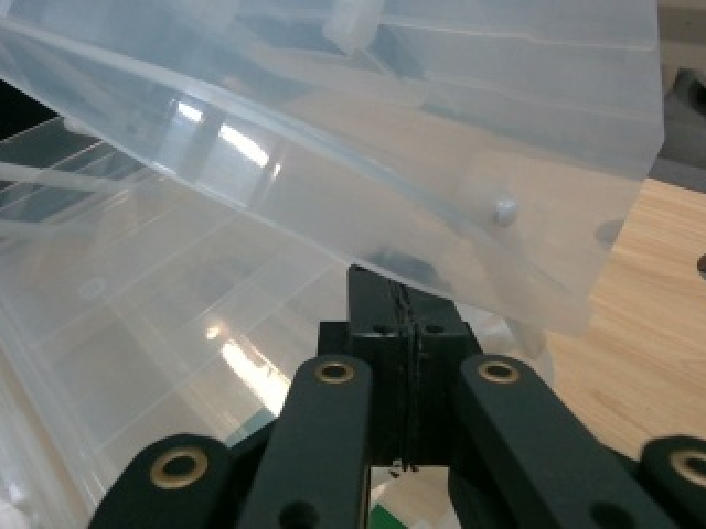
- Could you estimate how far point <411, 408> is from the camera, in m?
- The depth is 0.082 metres.
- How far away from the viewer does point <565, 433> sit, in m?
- Roughly 0.061 metres.
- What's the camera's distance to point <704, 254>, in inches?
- Around 14.3 inches.
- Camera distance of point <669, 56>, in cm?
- It's roughly 120.4 centimetres from the lens.
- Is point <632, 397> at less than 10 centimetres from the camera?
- no
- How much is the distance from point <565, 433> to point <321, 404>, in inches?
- The distance is about 1.3 inches.
